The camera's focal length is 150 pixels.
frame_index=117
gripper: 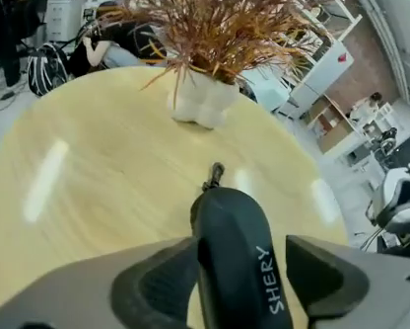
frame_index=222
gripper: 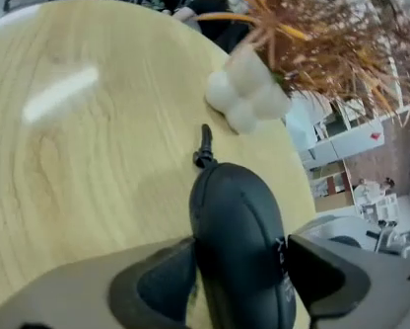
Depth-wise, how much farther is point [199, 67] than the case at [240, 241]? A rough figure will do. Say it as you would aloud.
ten centimetres

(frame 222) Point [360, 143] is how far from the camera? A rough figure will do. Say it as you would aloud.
one hundred forty-three centimetres

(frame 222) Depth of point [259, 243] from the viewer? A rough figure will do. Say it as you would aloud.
nine centimetres

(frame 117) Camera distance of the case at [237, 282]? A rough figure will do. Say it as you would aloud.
nine centimetres

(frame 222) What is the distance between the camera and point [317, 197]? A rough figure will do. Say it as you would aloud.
two hundred twenty-three centimetres

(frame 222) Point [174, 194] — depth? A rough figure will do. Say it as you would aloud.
twelve centimetres

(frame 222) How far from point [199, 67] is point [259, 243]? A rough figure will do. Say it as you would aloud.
twenty-three centimetres

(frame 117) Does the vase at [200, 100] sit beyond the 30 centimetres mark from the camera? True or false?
false

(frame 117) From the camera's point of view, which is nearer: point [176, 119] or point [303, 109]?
point [176, 119]

